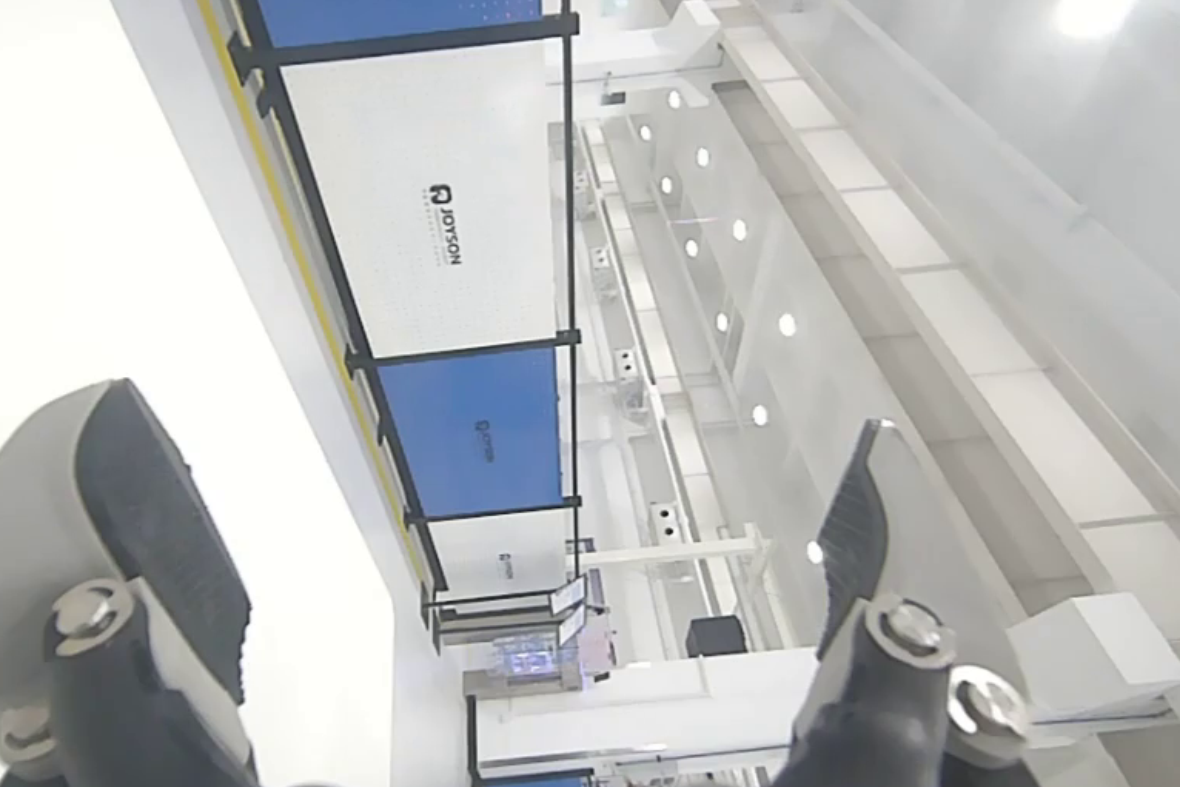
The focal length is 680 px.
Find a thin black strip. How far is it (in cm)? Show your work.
Pixel: (544, 28)
Edges: (250, 61), (578, 23)
Size in pixels = √((578 − 250)² + (61 − 23)²) = 330 px
True size ≈ 85.9 cm
Depth = focal length × true size / size in pixels = 680 × 85.9 / 330 = 177.0 cm
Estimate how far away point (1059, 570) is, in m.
3.253
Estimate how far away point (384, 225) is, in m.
1.982
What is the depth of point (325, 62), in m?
1.776
